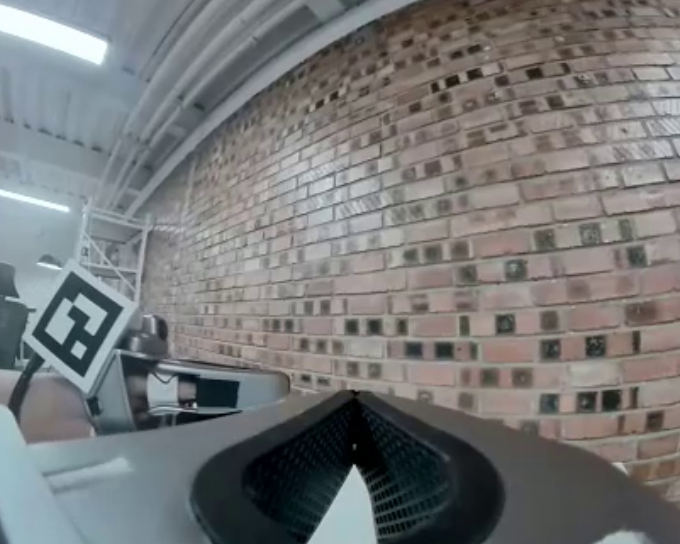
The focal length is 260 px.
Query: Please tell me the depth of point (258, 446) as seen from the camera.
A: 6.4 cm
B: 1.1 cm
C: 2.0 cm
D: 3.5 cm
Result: A
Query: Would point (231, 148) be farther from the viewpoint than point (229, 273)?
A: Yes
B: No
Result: A
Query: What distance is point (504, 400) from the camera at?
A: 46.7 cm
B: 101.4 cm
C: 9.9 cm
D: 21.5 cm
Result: A
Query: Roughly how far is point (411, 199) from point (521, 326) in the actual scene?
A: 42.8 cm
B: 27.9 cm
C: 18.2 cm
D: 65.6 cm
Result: A
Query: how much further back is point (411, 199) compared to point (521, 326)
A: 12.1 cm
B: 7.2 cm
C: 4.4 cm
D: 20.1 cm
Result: D
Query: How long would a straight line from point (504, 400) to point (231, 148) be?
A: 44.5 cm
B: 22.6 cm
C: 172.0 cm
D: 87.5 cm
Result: C
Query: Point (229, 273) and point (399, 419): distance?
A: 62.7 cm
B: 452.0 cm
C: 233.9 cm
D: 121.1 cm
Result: D
